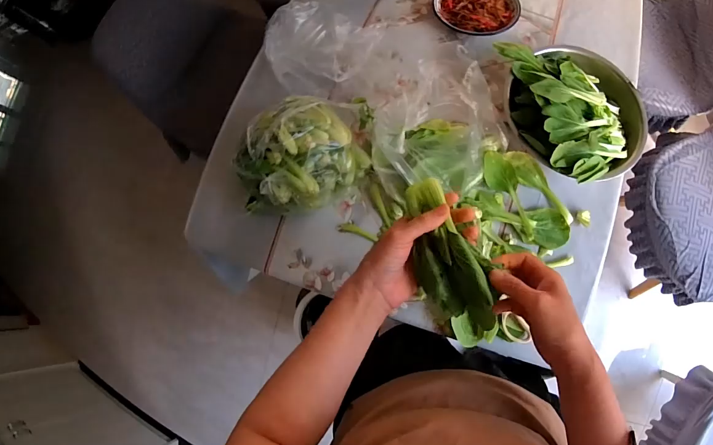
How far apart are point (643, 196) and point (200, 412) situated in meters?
1.877

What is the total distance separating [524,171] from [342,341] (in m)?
0.425

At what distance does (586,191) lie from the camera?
0.575 m

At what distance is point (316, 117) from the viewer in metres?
0.588

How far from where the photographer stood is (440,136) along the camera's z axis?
617 mm

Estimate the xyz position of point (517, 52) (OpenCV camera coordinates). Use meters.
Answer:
(0.259, -0.301, 0.560)

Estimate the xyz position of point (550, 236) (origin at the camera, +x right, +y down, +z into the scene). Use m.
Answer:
(0.317, 0.017, 0.566)

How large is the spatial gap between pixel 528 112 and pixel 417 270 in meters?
0.329

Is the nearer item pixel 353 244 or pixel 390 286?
pixel 390 286

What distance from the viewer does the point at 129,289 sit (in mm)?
1456

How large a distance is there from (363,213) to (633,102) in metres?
0.526

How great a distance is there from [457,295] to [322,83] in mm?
493

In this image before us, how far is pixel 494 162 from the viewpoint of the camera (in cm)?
59.6

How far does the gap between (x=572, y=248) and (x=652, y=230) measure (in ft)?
1.717

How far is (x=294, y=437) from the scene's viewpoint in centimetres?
33.8

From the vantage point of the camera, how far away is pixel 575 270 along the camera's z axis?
1.809 feet

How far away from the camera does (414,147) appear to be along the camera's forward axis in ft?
1.803

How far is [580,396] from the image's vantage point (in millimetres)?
304

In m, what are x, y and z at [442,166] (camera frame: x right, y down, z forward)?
(0.128, -0.087, 0.560)
